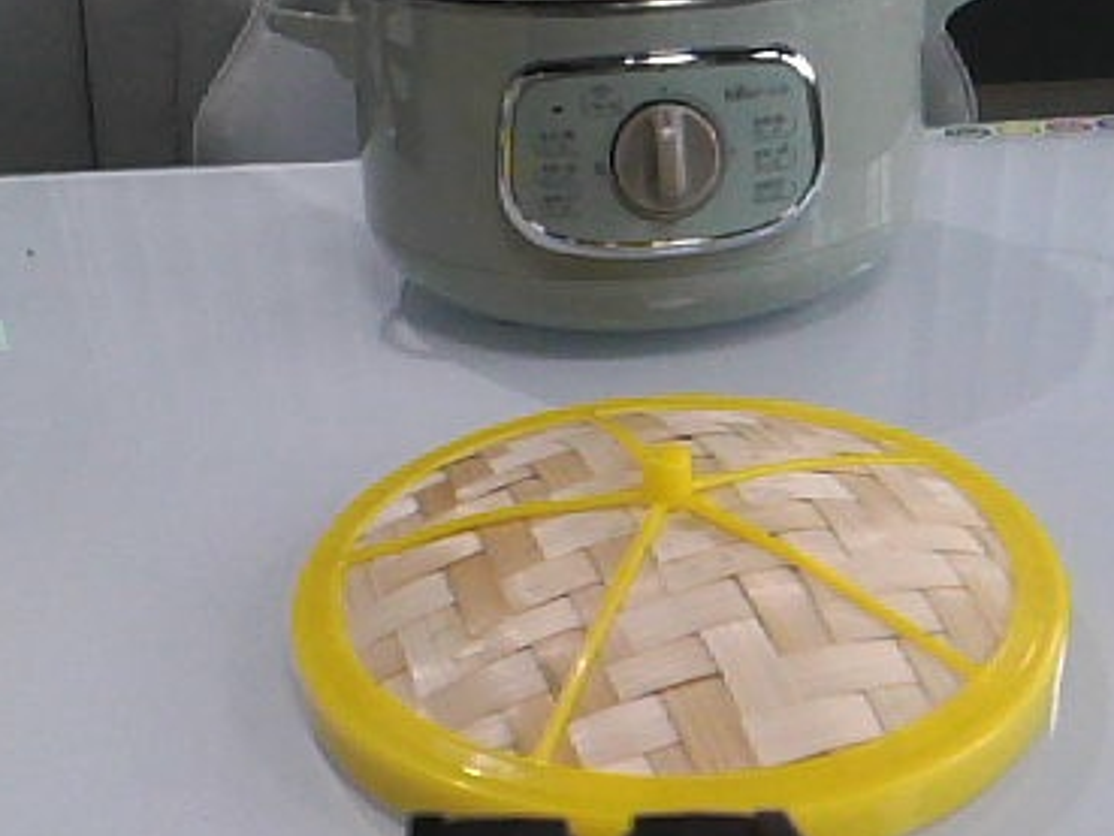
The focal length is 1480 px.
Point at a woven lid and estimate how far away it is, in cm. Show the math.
Pixel: (680, 605)
Opposite edges: (293, 651), (1068, 612)
Apparent size = √((1068 - 293)² + (651 - 612)²) = 776 px
Actual size ≈ 21.0 cm
Distance from the camera = focal length · actual size / apparent size = 1480 · 21.0 / 776 = 40.1 cm
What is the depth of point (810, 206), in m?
0.57
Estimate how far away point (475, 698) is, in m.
0.37
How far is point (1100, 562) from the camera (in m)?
0.46
